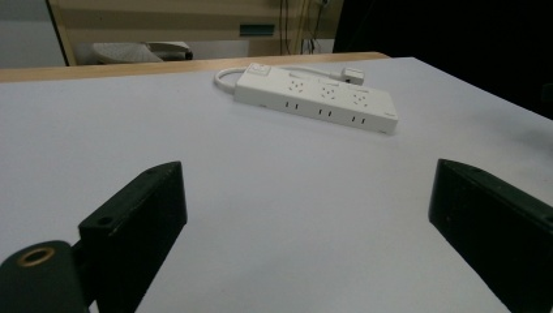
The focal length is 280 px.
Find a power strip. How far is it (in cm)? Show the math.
Pixel: (291, 91)
Edge pixels: (237, 80), (397, 115)
Apparent span = sqrt((397 - 237)^2 + (115 - 80)^2) = 164 px
Real span: about 21.2 cm
Distance from the camera = focal length * real span / apparent span = 280 * 21.2 / 164 = 36.2 cm
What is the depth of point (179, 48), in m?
2.048
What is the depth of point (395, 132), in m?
0.380
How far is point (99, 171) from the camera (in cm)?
24.7
